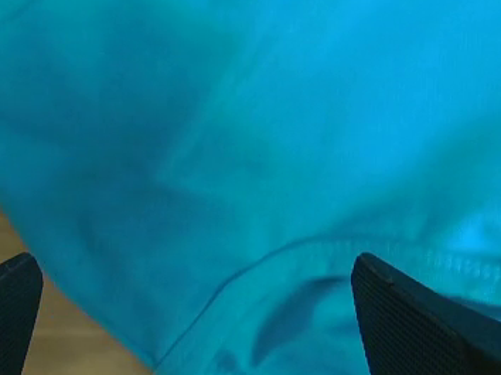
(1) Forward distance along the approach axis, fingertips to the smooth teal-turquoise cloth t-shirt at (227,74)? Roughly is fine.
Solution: Around 6cm to go.
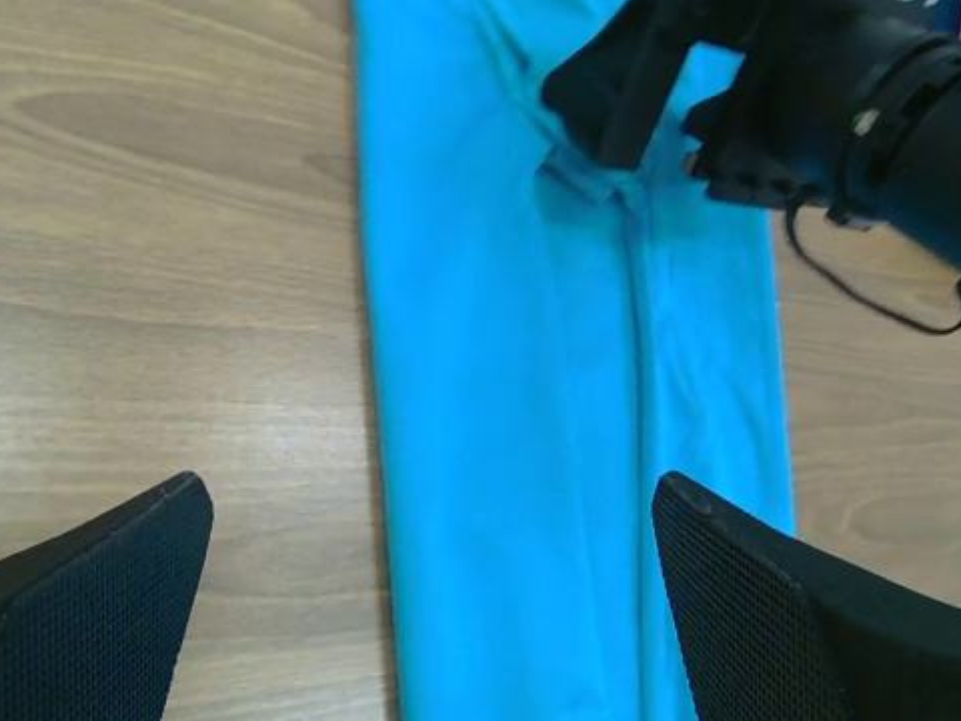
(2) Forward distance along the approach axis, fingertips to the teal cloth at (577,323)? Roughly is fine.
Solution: Around 17cm to go.
